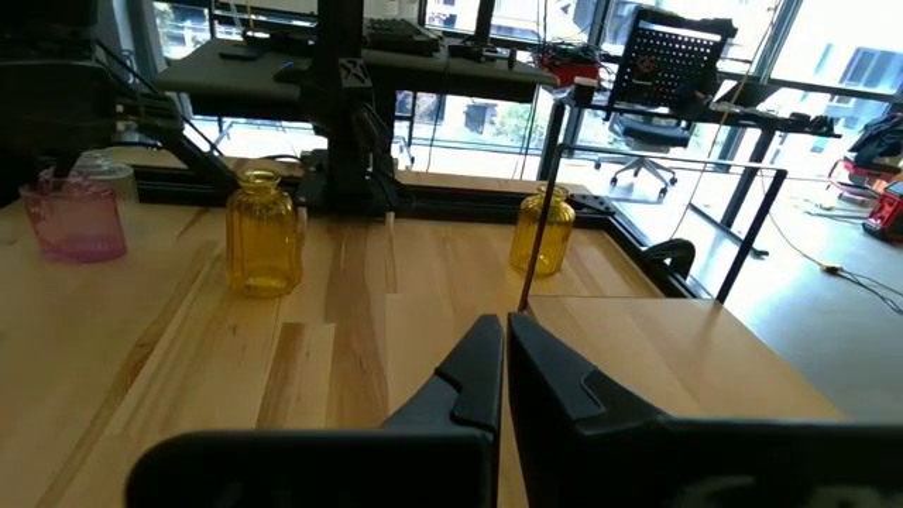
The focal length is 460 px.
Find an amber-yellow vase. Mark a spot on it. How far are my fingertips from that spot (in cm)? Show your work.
Where the fingertips would meet: at (504, 332), depth ≈ 10.9 cm
Amber-yellow vase: at (261, 219), depth ≈ 39.1 cm
Ahead = object depth - fingertip depth = 39.1 - 10.9 = 28.2 cm
Right of the fingertips ≈ -18.0 cm
Down from the fingertips ≈ -4.8 cm
Total distance = sqrt(ahead^2 + right^2 + down^2) = sqrt(28.2^2 + (-18.0)^2 + (-4.8)^2) = 33.8 cm
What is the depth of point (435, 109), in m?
3.396
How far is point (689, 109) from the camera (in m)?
2.405
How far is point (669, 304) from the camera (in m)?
0.424
